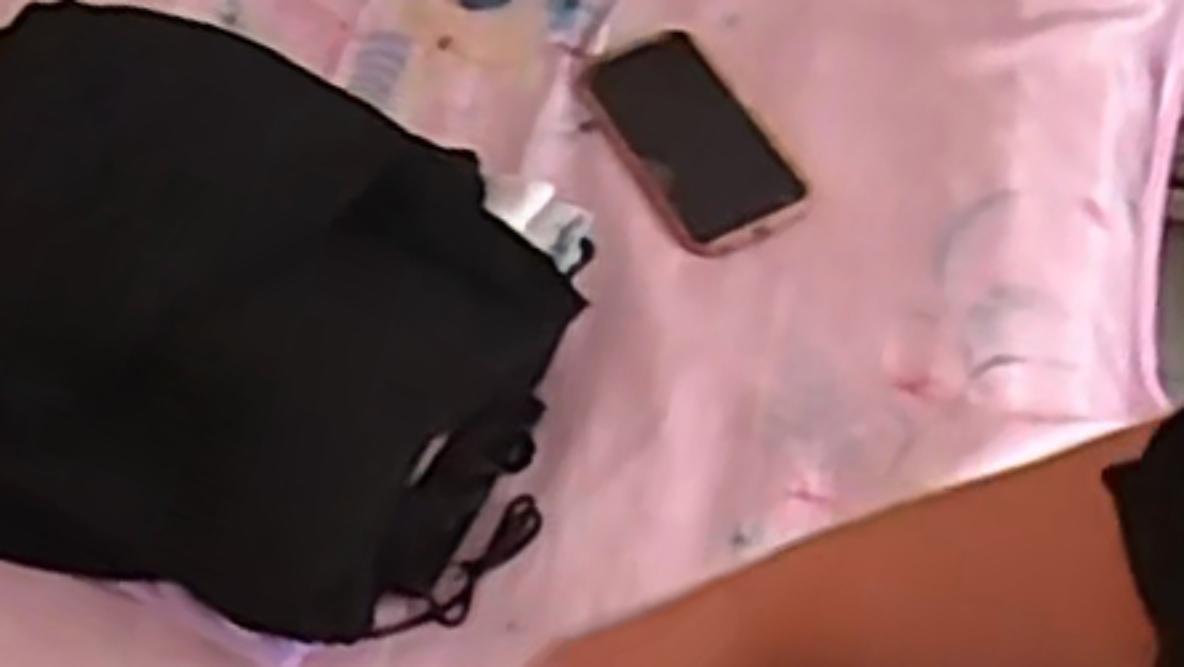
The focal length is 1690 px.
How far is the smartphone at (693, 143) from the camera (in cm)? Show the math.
Edge pixels: (618, 48), (756, 237)
Real size across the view ≈ 13.9 cm
Size in the image = √((756 - 618)² + (237 - 48)²) = 234 px
Depth = focal length × real size / size in the image = 1690 × 13.9 / 234 = 100.4 cm
